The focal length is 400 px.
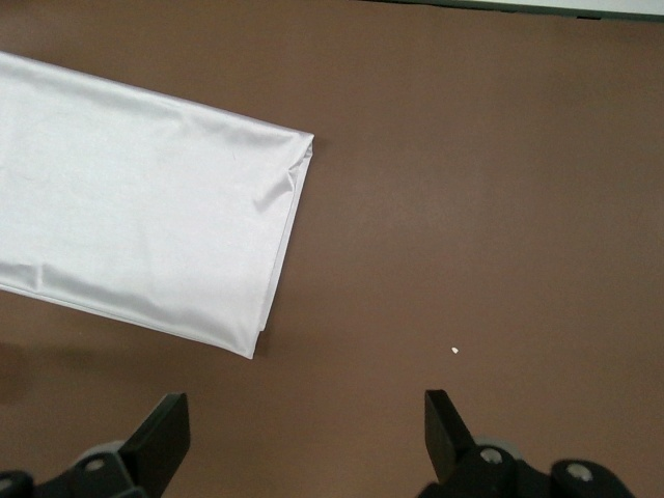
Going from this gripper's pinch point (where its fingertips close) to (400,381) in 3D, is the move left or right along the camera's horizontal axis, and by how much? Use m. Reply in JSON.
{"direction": "right", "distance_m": 0.112}

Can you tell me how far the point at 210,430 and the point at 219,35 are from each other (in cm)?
60.4

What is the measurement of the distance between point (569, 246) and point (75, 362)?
2.551ft

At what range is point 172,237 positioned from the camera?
0.608 meters

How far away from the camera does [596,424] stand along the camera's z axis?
60.6 cm

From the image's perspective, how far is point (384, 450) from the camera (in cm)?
61.1

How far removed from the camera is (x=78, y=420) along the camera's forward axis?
61.6 cm

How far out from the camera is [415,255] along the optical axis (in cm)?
60.8

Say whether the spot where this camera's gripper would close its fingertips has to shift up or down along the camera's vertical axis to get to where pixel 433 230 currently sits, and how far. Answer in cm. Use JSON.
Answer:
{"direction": "up", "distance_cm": 9.0}

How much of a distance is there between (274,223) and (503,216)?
346mm

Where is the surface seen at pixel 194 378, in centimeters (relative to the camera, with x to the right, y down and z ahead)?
(-21.5, 19.6, 61.3)

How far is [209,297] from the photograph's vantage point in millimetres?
605

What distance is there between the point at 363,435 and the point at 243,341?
233 millimetres

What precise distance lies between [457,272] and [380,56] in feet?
1.139

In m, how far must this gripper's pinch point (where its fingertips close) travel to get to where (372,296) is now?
0.451

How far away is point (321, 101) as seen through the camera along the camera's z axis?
607mm

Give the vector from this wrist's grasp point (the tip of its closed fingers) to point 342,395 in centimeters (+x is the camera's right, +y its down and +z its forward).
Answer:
(2.4, 16.2, 44.7)

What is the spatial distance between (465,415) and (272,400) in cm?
29.5

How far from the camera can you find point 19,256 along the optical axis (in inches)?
23.86

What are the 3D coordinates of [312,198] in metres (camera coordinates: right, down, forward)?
(-0.033, -0.079, 0.609)

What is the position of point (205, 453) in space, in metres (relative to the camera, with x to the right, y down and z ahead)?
(-0.198, 0.314, 0.615)

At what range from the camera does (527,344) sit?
1.991ft
